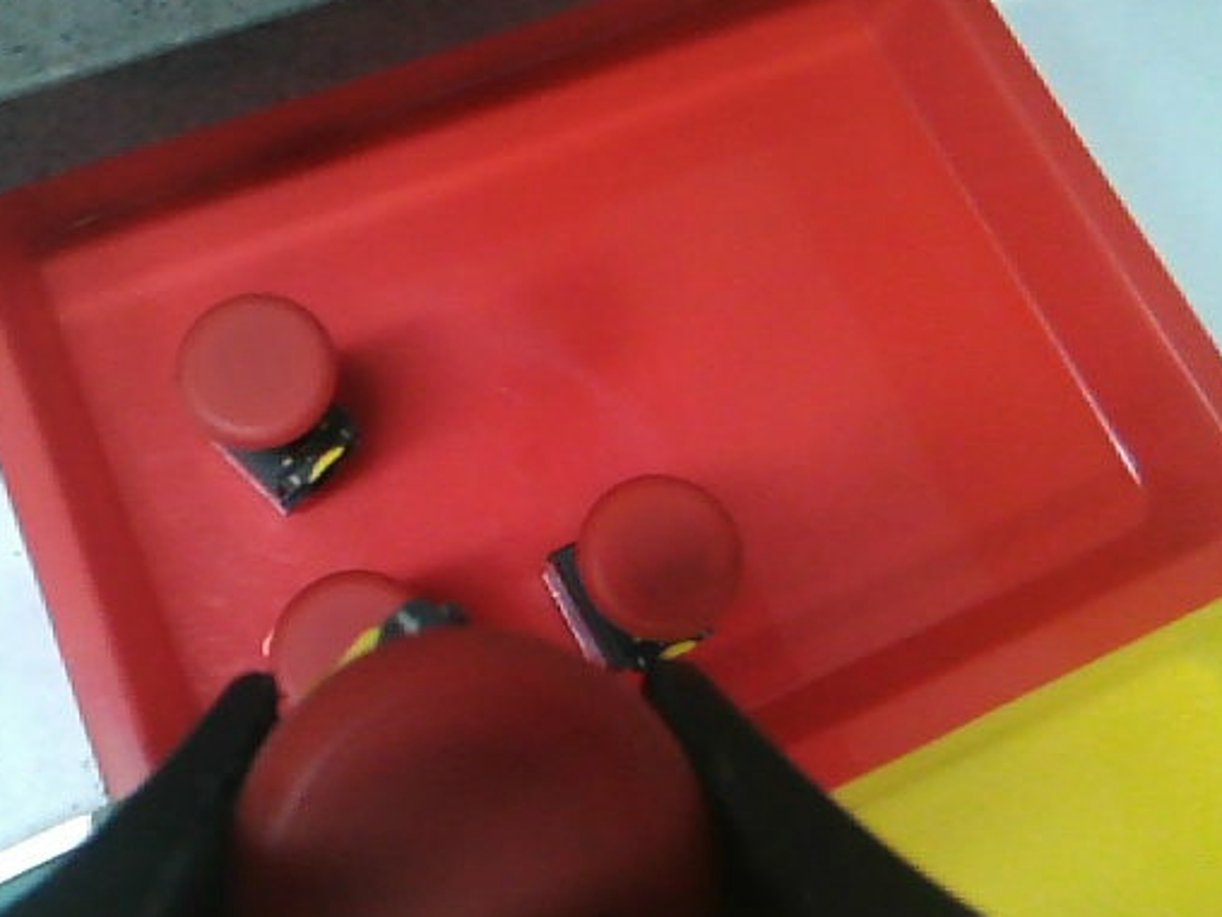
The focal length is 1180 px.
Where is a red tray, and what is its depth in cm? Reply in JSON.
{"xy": [782, 246], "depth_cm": 38.0}
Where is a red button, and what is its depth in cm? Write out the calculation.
Position in the image: (258, 357)
Opposite edges: (181, 371), (335, 371)
Size in pixels = 335 - 181 = 154 px
True size: about 3.6 cm
Distance = focal length * true size / size in pixels = 1180 * 3.6 / 154 = 27.6 cm
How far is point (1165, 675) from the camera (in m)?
0.346
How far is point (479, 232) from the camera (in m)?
0.377
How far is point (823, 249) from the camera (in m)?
0.380
